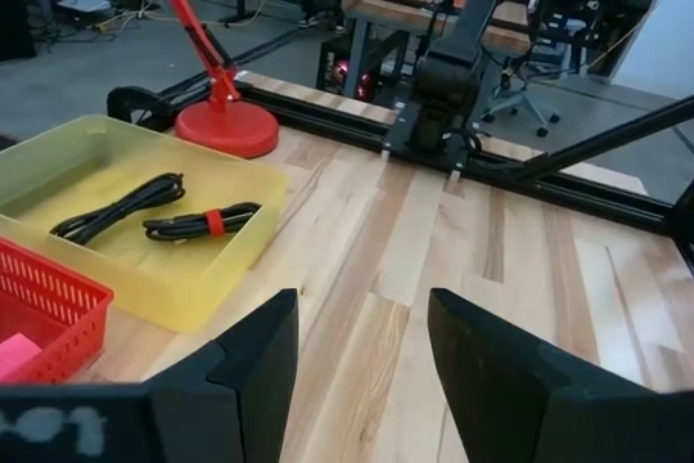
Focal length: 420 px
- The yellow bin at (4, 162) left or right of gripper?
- Left
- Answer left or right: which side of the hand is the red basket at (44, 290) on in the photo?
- Left
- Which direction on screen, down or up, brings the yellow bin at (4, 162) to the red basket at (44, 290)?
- Down
